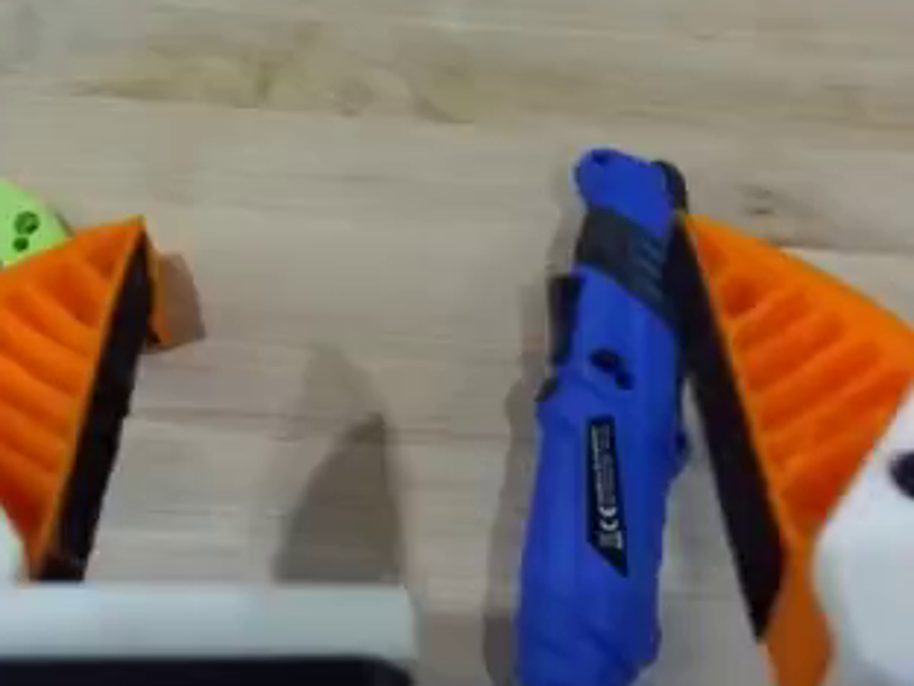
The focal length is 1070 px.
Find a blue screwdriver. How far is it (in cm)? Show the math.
Position in the image: (610, 432)
Endpoints: (540, 432), (686, 446)
Span in the image = √((686 − 540)² + (446 − 432)²) = 147 px
Actual span ≈ 5.0 cm
Depth = focal length × actual span ÷ span in the image = 1070 × 5.0 ÷ 147 = 36.4 cm
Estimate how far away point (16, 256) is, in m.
0.412
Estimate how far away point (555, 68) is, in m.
0.466
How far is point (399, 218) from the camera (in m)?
0.440
